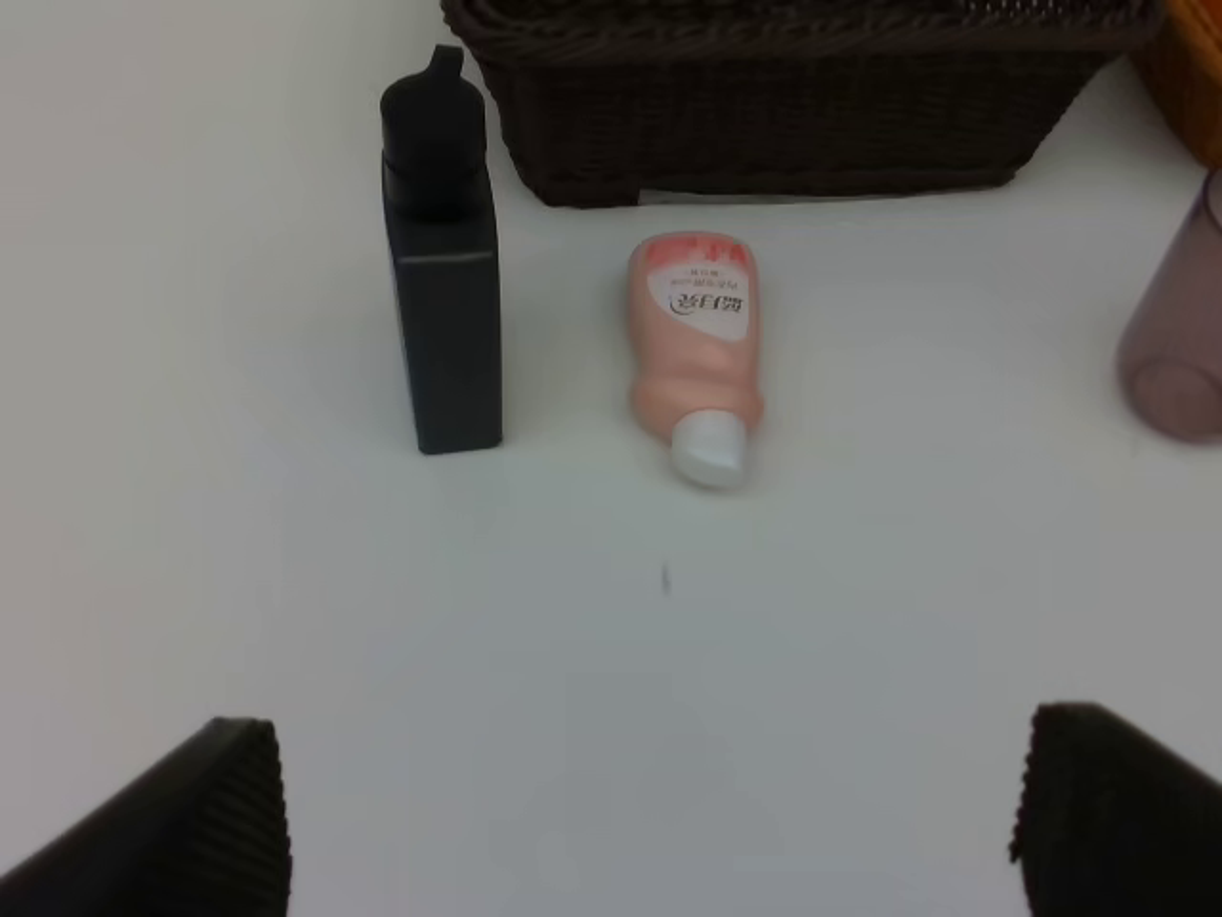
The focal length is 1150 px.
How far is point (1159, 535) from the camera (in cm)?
44.9
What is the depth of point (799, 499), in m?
0.45
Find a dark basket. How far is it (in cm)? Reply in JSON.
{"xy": [625, 96], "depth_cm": 47.1}
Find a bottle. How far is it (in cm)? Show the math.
Position in the image: (694, 281)
Edge pixels: (637, 361), (756, 358)
Size in pixels = sqrt((756 - 637)^2 + (361 - 358)^2) = 119 px
Actual size ≈ 4.6 cm
Depth = focal length * actual size / size in pixels = 1150 * 4.6 / 119 = 44.5 cm
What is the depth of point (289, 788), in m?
0.37
